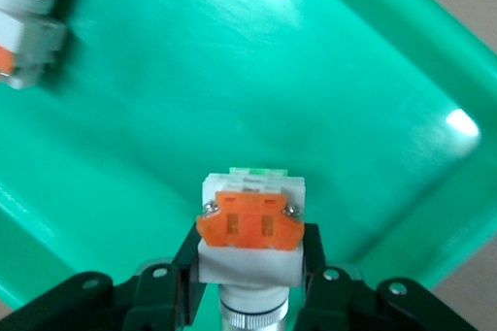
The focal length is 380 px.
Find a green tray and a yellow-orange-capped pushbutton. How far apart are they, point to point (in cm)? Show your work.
Green tray: pixel (227, 47), depth ≈ 17.9 cm
Yellow-orange-capped pushbutton: pixel (250, 219), depth ≈ 12.6 cm
Gap in the image plane ≈ 6.9 cm
Depth gap = 17.9 − 12.6 = 5.3 cm
Distance = √(gap in the image plane² + depth gap²) = √(6.9² + 5.3²) = 8.7 cm
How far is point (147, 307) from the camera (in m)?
0.09
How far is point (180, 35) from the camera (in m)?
0.18
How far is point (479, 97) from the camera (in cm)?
15.6
